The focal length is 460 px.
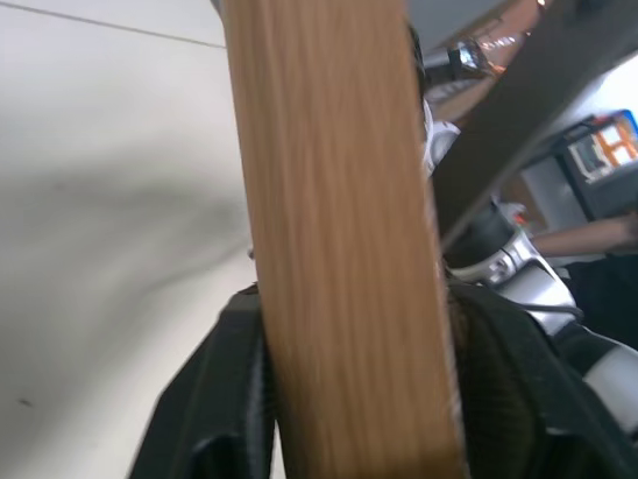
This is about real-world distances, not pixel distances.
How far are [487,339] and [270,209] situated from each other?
0.134 feet

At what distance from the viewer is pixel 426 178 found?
7.2 centimetres

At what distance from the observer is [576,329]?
34.4 cm

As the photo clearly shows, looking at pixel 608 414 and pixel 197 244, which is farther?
pixel 197 244

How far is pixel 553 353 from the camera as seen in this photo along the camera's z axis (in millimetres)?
67

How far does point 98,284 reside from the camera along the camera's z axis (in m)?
0.253

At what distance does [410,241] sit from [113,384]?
0.700ft

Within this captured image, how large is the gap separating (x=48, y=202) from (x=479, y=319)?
0.249m

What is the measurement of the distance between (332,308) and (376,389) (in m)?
0.014

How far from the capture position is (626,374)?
0.302 metres

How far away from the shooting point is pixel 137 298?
0.270 metres

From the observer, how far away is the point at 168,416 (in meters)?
0.062

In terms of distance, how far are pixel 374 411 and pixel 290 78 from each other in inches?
2.13

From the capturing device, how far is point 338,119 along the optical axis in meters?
0.074

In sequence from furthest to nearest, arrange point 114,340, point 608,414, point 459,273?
point 459,273 → point 114,340 → point 608,414

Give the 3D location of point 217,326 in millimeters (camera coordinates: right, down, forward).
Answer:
(-17, 15, 76)

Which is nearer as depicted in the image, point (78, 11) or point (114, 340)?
point (114, 340)

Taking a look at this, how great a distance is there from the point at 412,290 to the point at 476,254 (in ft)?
0.897

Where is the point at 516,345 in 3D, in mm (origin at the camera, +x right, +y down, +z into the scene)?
(30, 16, 69)

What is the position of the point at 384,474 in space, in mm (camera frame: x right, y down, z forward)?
(10, 35, 66)

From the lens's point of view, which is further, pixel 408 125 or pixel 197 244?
pixel 197 244

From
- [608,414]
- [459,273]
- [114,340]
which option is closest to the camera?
[608,414]

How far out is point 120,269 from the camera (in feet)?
0.885
